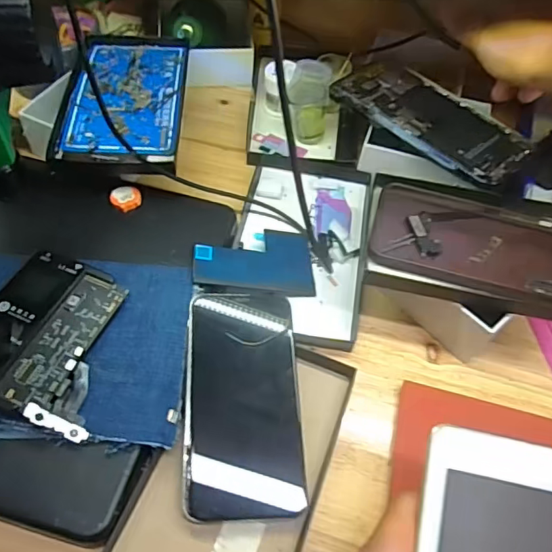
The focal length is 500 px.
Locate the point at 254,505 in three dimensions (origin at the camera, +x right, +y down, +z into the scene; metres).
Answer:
(-0.012, 0.133, 0.288)

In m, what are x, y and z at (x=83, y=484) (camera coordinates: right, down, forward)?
(-0.108, 0.117, 0.277)

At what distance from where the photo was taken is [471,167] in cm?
39.3

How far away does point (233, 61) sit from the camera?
541 millimetres

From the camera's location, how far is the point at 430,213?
0.384 meters

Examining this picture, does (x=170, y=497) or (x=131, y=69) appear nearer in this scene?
(x=170, y=497)

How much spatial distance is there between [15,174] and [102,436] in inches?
8.92

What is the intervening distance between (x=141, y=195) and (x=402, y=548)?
0.304 m

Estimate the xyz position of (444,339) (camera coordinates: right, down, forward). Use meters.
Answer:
(0.125, 0.047, 0.376)

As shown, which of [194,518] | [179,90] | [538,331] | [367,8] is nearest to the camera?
[194,518]

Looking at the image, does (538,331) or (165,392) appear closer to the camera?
(165,392)

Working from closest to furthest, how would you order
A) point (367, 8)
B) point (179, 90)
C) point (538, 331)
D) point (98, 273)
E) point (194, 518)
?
point (194, 518), point (98, 273), point (538, 331), point (179, 90), point (367, 8)

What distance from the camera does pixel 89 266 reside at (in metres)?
0.344

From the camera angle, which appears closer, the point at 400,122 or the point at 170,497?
the point at 170,497

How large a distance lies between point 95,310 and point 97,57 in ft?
0.830

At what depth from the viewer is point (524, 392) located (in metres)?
0.357

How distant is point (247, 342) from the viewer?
12.94 inches

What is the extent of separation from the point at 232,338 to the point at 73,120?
22.6cm

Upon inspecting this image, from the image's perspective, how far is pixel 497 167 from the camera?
39.4 centimetres

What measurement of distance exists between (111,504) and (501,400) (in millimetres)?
264

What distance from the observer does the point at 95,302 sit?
331 mm

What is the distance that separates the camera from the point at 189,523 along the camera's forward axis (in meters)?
0.288

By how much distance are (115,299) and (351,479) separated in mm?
193
